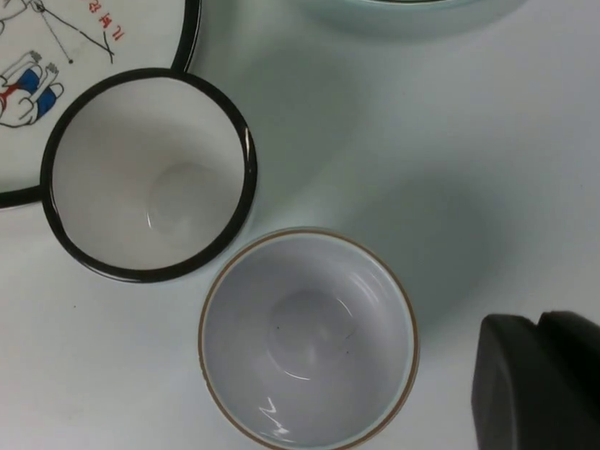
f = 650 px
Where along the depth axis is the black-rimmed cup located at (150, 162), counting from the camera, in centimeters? 28 cm
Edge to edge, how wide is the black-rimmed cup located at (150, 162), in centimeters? 8 cm
